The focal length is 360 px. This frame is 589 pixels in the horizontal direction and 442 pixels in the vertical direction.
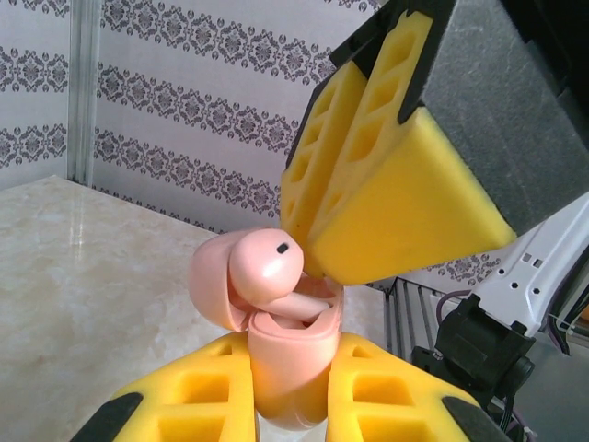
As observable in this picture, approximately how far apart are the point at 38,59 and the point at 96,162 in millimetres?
227

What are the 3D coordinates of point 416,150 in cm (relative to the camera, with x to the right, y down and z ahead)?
(2.3, -1.3, 6.6)

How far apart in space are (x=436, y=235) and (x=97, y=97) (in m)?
0.849

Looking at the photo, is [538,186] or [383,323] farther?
[383,323]

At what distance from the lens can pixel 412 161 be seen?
0.067m

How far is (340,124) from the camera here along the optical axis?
0.336 feet

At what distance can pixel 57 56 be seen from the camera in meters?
0.678

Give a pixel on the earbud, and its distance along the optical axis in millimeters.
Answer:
(267, 267), 77 millimeters

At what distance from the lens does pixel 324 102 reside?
115 mm

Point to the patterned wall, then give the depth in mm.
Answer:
[184,92], 707 mm

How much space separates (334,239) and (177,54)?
723 mm

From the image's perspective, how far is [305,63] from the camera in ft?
2.095

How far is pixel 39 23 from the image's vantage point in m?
0.624

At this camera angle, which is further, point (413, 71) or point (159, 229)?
point (159, 229)

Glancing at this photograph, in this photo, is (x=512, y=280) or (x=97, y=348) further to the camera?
(x=97, y=348)

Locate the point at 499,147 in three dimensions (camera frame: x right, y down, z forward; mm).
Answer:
(42, -15, 72)

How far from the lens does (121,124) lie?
761 mm

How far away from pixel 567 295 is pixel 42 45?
1.006 meters

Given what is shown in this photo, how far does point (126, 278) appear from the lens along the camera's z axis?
51.1 centimetres
